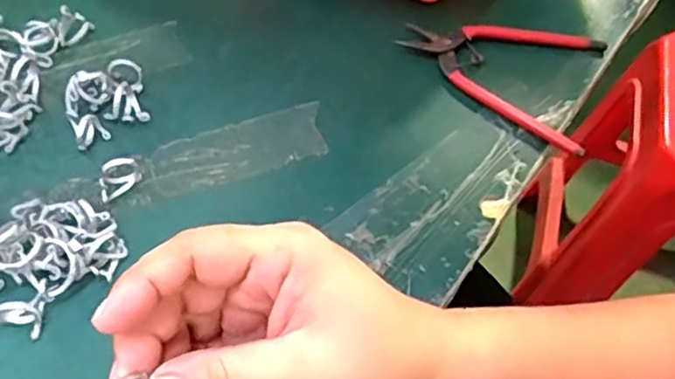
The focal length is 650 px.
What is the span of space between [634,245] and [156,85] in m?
0.619

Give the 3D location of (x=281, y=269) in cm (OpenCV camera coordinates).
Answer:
(-2.0, 2.8, 22.5)

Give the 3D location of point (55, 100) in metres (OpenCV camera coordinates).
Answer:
(-0.183, -0.058, 0.422)

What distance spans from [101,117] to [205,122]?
65mm

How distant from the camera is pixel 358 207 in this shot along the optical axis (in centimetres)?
38.8

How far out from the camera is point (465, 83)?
1.463ft

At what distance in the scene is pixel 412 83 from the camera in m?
0.448

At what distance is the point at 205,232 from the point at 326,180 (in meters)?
0.180

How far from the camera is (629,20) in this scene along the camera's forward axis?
495 mm

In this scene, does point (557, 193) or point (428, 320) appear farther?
point (557, 193)

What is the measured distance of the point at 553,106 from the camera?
0.449 m

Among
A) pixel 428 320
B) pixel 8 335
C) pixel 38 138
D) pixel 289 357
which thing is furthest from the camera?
pixel 38 138

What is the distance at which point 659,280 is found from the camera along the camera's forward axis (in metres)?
1.212

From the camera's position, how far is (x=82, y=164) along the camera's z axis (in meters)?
0.395

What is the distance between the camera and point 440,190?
400 millimetres

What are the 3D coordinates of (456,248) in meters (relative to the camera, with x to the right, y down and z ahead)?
(0.070, 0.034, 0.379)

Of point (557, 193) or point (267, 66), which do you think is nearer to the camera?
point (267, 66)

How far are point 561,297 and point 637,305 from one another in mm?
573

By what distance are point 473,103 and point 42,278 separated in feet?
0.939

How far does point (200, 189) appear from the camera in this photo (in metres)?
0.390

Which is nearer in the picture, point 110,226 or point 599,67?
point 110,226

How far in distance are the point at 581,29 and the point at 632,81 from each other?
19.52 inches

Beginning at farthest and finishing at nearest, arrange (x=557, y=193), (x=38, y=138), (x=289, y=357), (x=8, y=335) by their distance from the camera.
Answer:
(x=557, y=193)
(x=38, y=138)
(x=8, y=335)
(x=289, y=357)
